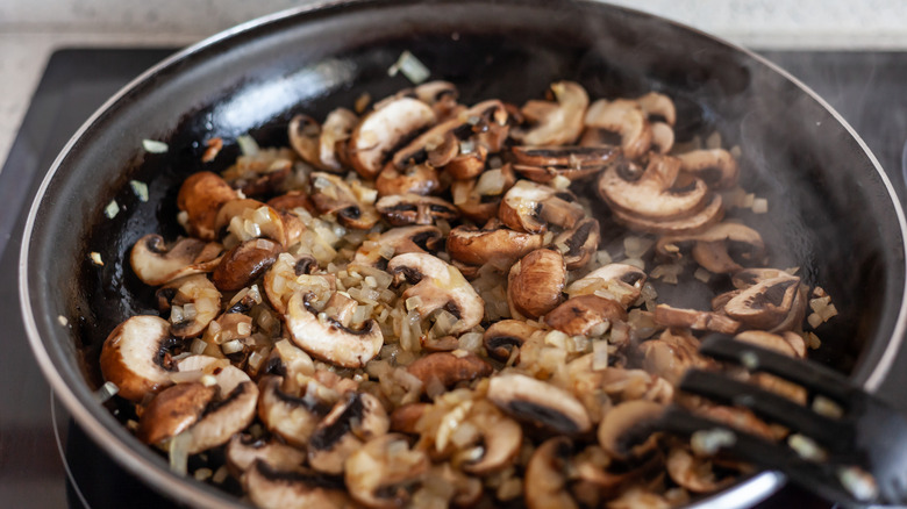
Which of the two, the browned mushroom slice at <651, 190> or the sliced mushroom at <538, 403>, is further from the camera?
I'd go with the browned mushroom slice.

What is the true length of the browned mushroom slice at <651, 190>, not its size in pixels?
It's about 39 mm long.

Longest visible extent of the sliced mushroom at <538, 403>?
32 mm, roughly.

